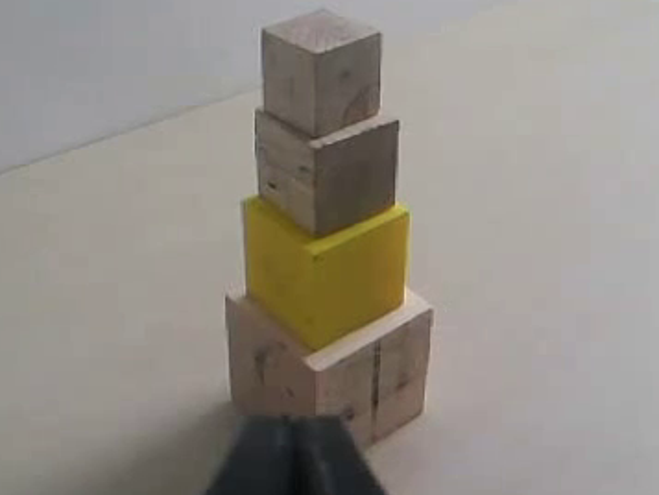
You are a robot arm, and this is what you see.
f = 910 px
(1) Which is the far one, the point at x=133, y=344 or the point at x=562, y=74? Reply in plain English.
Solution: My answer is the point at x=562, y=74.
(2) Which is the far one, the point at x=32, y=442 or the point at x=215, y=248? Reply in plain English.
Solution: My answer is the point at x=215, y=248.
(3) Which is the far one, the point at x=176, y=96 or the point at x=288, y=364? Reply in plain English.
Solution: My answer is the point at x=176, y=96.
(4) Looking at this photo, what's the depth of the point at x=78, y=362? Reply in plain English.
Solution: Estimated at 55.1 centimetres.
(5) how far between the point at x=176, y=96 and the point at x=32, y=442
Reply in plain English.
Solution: Roughly 39.6 centimetres.
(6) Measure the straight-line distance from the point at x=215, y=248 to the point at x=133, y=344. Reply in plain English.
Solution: About 11.0 centimetres apart.
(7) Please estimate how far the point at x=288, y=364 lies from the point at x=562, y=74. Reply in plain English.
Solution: Best guess: 54.0 centimetres.
